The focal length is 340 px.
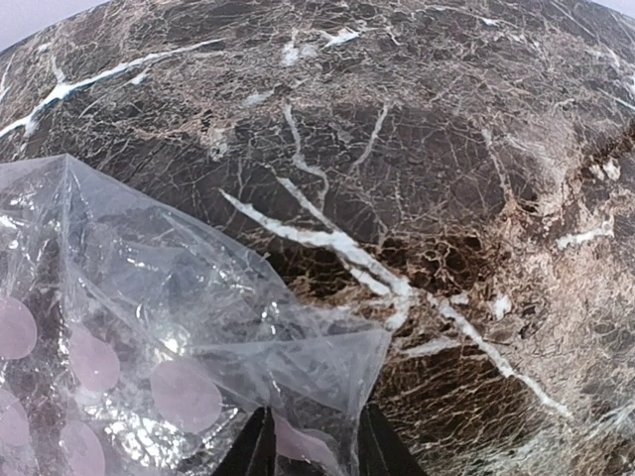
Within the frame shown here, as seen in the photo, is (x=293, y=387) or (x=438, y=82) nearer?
(x=293, y=387)

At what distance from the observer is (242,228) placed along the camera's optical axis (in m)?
0.122

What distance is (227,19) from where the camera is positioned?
0.155 m

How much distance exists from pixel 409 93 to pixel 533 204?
0.239 ft

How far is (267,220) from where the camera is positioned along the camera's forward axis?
4.82 inches

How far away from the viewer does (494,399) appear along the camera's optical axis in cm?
10.2

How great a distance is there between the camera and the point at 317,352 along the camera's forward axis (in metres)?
0.102

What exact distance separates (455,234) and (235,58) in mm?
127

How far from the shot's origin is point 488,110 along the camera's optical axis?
136mm

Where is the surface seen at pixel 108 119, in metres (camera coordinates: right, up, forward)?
(-0.097, 0.058, 0.139)

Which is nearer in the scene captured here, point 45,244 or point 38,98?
point 45,244

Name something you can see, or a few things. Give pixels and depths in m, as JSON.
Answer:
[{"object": "zip-top bag", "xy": [149, 327], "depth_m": 0.103}]

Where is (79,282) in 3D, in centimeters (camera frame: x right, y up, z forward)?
(-8.6, -1.6, 10.7)

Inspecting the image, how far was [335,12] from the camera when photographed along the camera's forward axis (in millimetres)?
154

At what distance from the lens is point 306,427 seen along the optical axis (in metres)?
0.096

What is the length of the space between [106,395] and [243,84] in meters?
0.139

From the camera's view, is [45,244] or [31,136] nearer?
[45,244]

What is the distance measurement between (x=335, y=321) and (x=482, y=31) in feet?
0.579
